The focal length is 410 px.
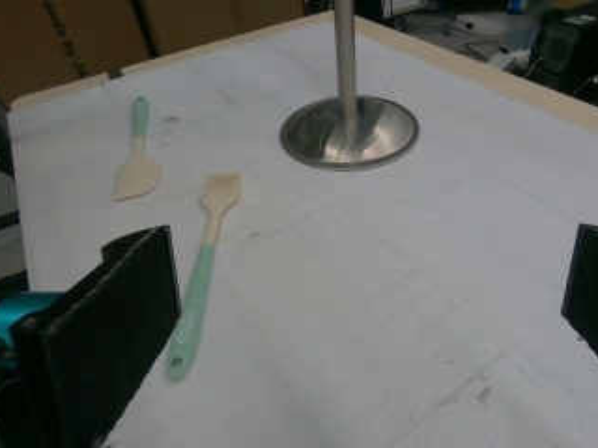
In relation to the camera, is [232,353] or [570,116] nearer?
[232,353]

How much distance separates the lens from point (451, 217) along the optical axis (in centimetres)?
31.9

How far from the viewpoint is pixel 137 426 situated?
0.23 metres

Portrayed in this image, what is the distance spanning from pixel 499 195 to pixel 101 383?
33.8 centimetres

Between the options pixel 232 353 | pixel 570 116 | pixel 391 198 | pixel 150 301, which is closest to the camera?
pixel 150 301

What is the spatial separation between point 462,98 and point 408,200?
20.1 cm

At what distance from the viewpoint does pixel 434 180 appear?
0.36 meters

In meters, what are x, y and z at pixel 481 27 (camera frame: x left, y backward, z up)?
(-1.067, -2.294, 1.156)

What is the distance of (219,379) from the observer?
24.5 cm

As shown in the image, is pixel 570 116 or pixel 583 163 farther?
pixel 570 116

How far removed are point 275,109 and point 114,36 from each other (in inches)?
64.85

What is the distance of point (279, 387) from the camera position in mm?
236

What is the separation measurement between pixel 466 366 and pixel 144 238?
8.39 inches

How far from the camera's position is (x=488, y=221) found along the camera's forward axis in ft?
1.02

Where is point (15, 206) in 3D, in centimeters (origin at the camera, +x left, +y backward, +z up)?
(98.4, -148.0, 6.2)

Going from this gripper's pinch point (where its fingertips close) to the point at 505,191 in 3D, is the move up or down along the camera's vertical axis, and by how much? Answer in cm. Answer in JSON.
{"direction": "up", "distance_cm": 3.4}

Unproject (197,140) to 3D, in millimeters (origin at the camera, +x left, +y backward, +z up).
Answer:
(110, -449, 90)

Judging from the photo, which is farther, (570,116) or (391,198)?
(570,116)

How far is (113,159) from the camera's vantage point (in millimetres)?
440

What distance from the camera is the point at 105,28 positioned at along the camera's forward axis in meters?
1.76

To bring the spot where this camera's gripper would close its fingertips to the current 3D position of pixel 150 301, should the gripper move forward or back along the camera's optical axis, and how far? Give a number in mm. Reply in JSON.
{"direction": "back", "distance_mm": 32}

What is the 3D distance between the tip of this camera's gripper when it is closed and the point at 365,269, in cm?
18.5

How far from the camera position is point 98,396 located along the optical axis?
6.4 cm

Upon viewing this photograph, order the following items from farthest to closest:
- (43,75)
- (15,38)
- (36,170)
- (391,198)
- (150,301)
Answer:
(43,75), (15,38), (36,170), (391,198), (150,301)

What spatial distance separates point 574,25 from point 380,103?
1.31 m

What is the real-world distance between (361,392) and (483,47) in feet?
7.67

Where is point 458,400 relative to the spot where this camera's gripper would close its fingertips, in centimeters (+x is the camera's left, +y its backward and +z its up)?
(-7.1, -10.5, -9.1)
